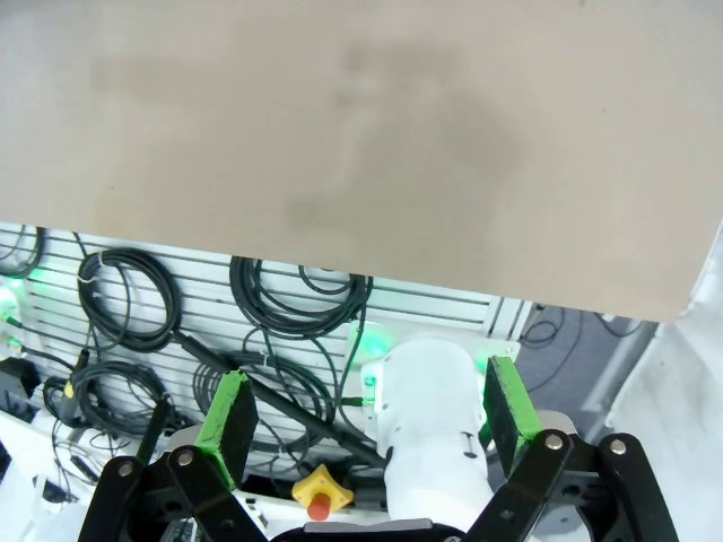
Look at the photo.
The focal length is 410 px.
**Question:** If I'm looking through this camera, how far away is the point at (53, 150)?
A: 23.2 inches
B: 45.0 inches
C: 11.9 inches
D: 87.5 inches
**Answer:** C

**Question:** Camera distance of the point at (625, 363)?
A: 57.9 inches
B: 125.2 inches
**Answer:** A

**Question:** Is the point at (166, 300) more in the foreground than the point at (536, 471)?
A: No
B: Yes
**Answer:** A

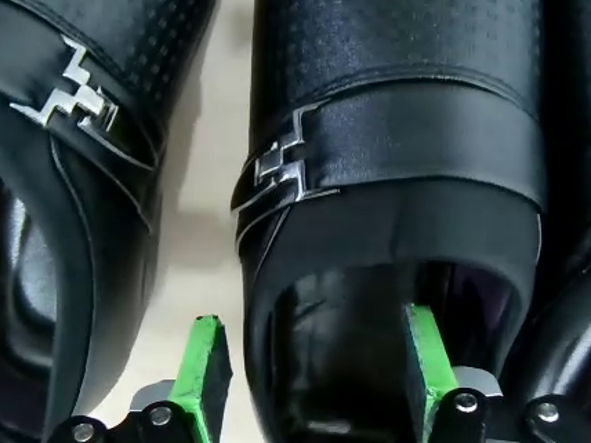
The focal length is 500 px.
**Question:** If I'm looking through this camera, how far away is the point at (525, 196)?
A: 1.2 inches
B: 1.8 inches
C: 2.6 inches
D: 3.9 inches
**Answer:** D

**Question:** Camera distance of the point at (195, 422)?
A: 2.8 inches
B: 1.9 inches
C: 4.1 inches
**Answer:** C

